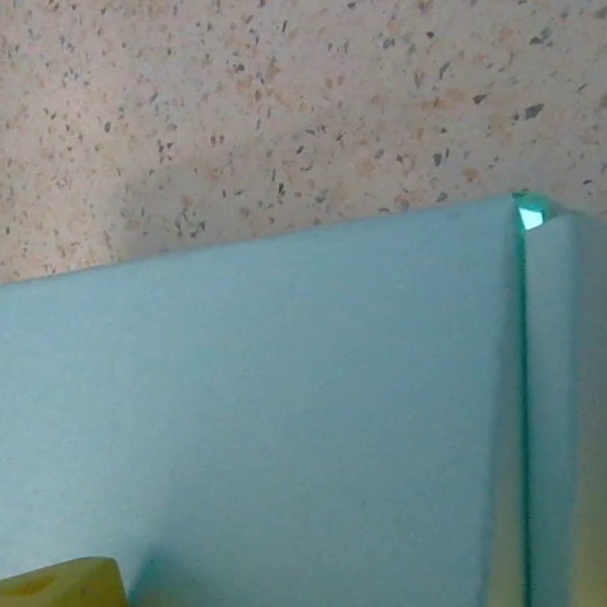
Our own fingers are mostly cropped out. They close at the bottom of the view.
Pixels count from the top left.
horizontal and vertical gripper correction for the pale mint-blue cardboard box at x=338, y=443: Left by 8 millimeters, then up by 24 millimeters.
